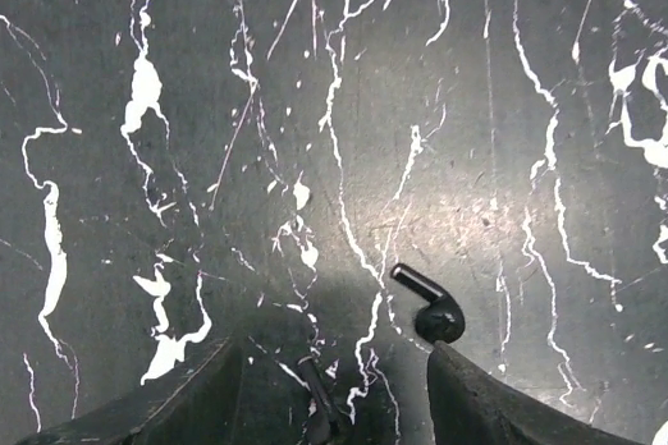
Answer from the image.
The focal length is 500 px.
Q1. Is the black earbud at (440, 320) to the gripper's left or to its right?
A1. right

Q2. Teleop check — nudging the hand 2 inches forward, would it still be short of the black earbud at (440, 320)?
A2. nope

